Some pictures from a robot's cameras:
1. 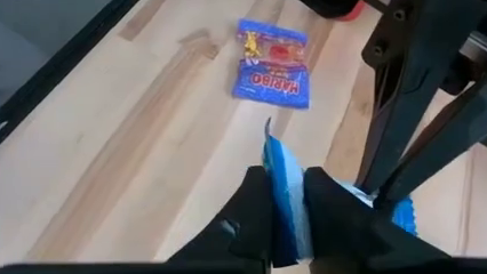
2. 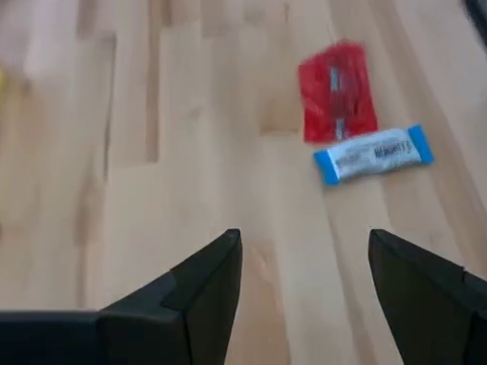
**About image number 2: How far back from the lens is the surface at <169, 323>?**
It's about 5.4 cm away.

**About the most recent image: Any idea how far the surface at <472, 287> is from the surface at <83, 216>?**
~27.0 cm

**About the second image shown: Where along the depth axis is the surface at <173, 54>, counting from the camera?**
It's about 33.1 cm away.

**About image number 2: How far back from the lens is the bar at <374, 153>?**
Approximately 25.4 cm.

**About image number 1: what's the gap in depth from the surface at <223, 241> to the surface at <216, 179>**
By about 23.4 cm.

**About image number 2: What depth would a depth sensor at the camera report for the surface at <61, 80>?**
About 33.0 cm from the camera.

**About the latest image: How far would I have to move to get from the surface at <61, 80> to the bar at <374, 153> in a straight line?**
Straight line: 29.5 cm.

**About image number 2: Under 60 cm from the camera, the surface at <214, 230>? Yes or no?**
yes

